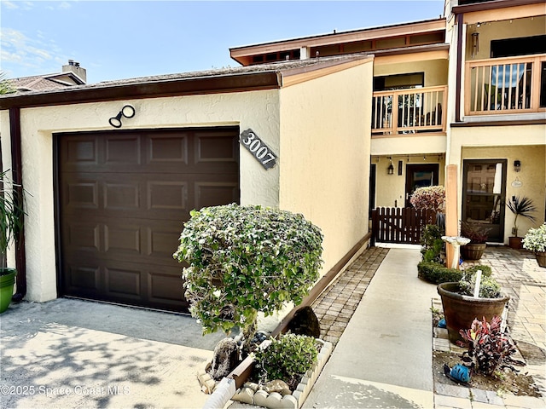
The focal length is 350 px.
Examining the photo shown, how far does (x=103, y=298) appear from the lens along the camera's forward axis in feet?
16.8

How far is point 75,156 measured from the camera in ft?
16.9

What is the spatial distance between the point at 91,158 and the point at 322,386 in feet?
14.1

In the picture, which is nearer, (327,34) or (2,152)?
(2,152)

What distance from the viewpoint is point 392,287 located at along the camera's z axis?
19.2 ft

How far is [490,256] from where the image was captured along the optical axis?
8039mm

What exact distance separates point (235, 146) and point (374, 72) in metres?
8.81

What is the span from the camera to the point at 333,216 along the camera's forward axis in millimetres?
5938

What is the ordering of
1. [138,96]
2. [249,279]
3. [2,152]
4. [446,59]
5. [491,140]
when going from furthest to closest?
[446,59]
[491,140]
[2,152]
[138,96]
[249,279]

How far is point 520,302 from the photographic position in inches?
200

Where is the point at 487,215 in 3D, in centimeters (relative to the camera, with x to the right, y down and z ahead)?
(589, 29, 960)

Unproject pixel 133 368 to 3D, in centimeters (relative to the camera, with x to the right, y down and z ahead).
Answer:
(-133, 157, 335)

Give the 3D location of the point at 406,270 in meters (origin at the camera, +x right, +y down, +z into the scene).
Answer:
(2.67, 1.32, 6.99)

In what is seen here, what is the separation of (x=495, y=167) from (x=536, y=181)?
1.00 meters

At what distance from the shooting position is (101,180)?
16.5 feet

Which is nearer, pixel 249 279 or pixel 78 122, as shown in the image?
pixel 249 279

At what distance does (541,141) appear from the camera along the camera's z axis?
7691 mm

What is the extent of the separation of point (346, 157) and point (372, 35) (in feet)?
20.6

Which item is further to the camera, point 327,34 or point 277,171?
point 327,34

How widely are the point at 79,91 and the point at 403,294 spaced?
544cm

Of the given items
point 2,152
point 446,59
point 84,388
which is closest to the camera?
point 84,388

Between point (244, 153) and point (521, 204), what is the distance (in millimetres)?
8532

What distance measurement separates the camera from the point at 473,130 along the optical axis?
8.04m
